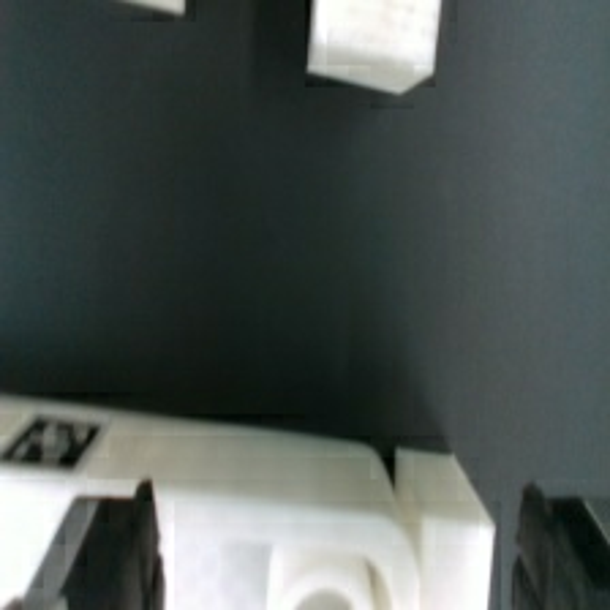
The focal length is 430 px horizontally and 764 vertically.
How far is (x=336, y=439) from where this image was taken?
0.485ft

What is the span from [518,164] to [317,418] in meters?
0.082

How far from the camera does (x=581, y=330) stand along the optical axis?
150mm

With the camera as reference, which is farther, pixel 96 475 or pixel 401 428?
pixel 401 428

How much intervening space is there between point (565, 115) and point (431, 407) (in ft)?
0.229

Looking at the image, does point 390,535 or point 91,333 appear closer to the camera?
point 390,535

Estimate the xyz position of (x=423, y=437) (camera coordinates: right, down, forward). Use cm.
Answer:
(4.0, 2.7, 14.9)

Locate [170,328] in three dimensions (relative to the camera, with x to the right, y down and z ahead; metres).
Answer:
(-0.045, 0.005, 0.141)

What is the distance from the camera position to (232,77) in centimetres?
13.5

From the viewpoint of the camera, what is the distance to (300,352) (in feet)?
0.473

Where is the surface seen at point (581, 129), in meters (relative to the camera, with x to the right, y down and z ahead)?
(0.091, -0.032, 0.144)

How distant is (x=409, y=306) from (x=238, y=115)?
0.218 feet

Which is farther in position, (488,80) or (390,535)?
(488,80)

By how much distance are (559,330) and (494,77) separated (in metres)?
0.054

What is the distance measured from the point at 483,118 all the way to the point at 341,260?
53mm

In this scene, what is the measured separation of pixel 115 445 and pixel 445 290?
10.8 centimetres

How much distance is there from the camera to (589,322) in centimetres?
15.0

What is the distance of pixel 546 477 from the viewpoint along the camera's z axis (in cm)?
15.4

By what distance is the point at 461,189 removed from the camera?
143 millimetres

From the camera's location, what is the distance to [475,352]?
14.8 centimetres

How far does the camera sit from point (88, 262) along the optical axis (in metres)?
0.137
